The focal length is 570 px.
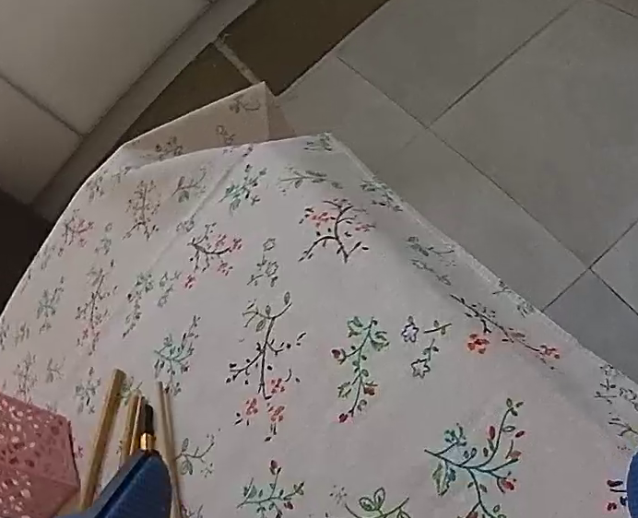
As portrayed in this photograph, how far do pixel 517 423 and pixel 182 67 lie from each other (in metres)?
1.190

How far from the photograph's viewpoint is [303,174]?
37.8 cm

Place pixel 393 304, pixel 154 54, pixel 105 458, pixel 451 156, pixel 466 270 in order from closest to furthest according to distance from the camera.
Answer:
pixel 393 304 → pixel 466 270 → pixel 105 458 → pixel 451 156 → pixel 154 54

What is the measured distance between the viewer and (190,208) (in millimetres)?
436

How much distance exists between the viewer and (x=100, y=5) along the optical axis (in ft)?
3.397

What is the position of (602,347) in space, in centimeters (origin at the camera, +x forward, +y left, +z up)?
(45.4, -24.9, -7.6)

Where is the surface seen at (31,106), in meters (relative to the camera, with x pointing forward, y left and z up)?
(1.096, 0.632, 0.334)

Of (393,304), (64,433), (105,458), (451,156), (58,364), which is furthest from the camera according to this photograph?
(451,156)

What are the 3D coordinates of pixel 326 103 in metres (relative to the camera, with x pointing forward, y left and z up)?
(0.855, -0.008, 0.239)

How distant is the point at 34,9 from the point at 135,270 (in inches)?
33.73

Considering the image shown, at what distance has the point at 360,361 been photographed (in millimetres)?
277

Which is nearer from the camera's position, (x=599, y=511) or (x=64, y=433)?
(x=599, y=511)

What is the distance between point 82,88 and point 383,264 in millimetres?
1074

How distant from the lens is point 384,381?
10.38 inches

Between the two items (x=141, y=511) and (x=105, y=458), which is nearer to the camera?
(x=141, y=511)

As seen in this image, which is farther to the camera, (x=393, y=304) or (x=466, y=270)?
(x=466, y=270)

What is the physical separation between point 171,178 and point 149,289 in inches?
3.86

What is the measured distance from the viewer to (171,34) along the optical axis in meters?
1.151

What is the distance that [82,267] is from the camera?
1.623ft

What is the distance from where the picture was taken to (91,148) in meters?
1.233

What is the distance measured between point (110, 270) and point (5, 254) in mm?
677

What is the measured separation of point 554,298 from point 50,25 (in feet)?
3.506

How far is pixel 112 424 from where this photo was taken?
37.9 centimetres
